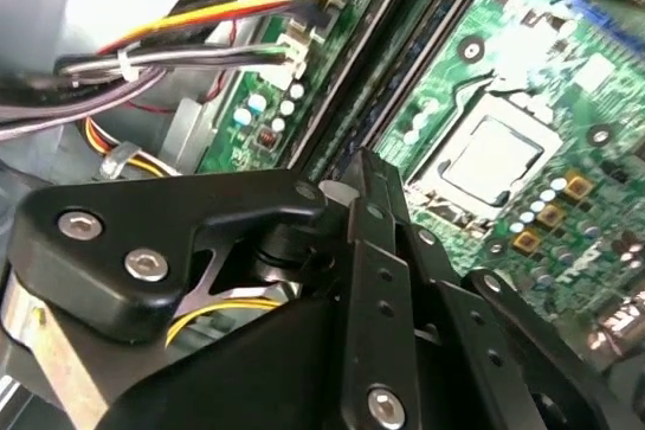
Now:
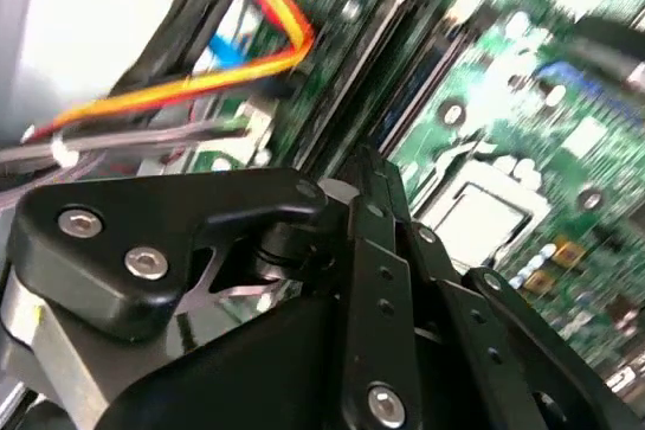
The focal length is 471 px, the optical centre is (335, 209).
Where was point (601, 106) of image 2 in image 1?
[609, 42]
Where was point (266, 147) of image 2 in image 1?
[301, 80]
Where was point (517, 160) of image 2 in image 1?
[531, 96]
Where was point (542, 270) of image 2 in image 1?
[554, 204]
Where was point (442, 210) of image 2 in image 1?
[460, 145]
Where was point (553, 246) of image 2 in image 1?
[563, 181]
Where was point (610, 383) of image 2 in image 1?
[615, 320]
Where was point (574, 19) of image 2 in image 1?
out of view
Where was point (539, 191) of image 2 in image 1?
[550, 126]
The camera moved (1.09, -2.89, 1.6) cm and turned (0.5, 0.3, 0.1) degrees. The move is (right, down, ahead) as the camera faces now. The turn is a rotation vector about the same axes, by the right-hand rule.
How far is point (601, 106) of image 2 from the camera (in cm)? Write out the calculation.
Same point in image 1: (609, 42)
Lens distortion: small
Without the rotation = (609, 42) rotated by (-0.5, -0.3, -0.1) degrees = (605, 47)
Parallax in y = 47 - 106 = -59 px
Pixels from centre = 47 - 209 = -162 px
Depth = (focal length * move down - pixels from centre * move ahead) / parallax = (471 * (-2.89) - (-162) * 1.6) / (-59) = (-1361.19 - (-259.2)) / (-59) = -1101.99 / (-59) = 18.7 cm
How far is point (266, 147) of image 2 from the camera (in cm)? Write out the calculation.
Same point in image 1: (301, 80)
Lens distortion: small
Without the rotation = (301, 80) rotated by (-0.5, -0.3, -0.1) degrees = (298, 84)
Parallax in y = 84 - 147 = -63 px
Pixels from centre = 84 - 209 = -125 px
Depth = (focal length * move down - pixels from centre * move ahead) / parallax = (471 * (-2.89) - (-125) * 1.6) / (-63) = (-1361.19 - (-200)) / (-63) = -1161.19 / (-63) = 18.4 cm
